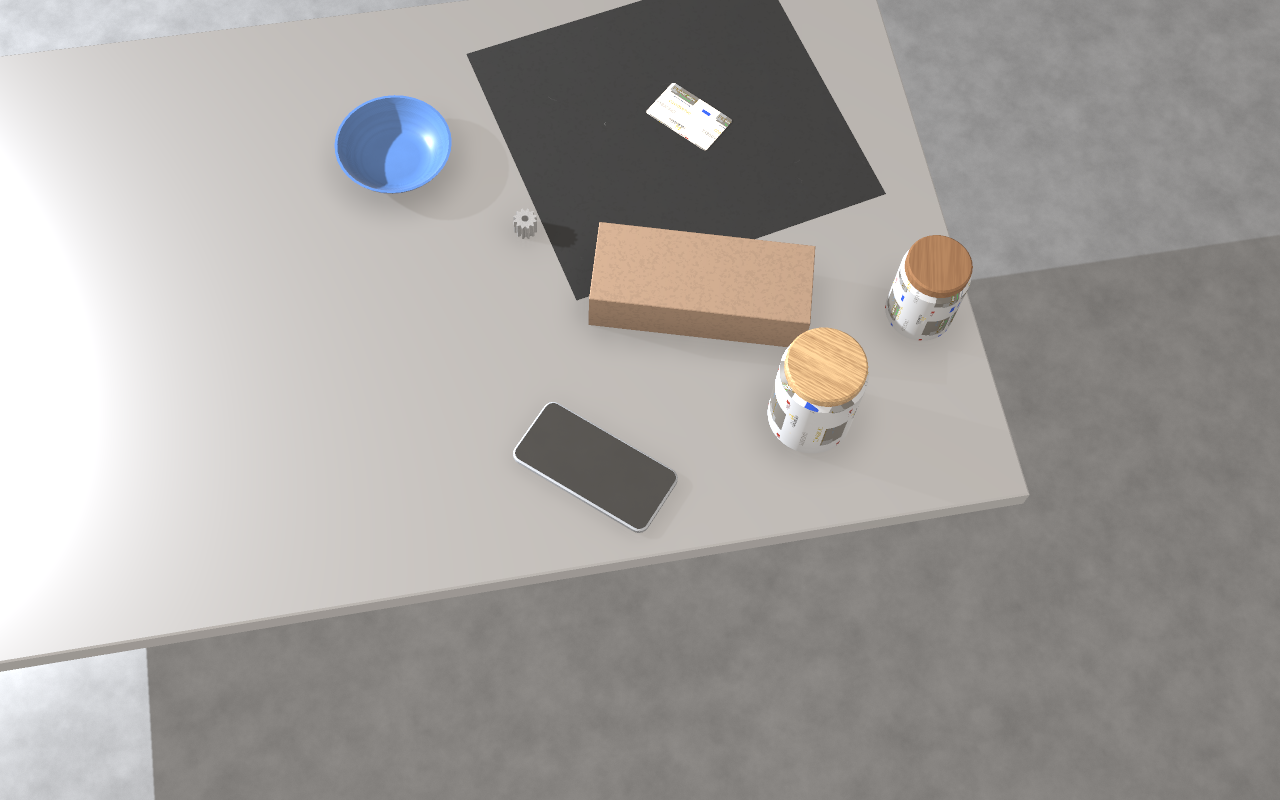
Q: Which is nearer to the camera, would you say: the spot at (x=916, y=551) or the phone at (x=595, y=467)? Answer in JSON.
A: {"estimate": "phone at (x=595, y=467)"}
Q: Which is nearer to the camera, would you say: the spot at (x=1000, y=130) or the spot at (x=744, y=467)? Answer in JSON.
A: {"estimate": "spot at (x=744, y=467)"}
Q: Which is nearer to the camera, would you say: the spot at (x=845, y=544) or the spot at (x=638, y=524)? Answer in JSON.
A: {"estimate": "spot at (x=638, y=524)"}
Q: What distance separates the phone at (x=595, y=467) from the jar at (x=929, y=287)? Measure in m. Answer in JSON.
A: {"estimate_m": 0.39}
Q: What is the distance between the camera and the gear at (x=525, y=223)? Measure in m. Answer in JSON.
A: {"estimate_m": 1.67}
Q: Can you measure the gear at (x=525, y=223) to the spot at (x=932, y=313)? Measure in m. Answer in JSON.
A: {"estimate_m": 0.45}
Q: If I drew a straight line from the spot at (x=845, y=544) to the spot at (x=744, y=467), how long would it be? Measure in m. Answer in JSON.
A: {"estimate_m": 0.65}
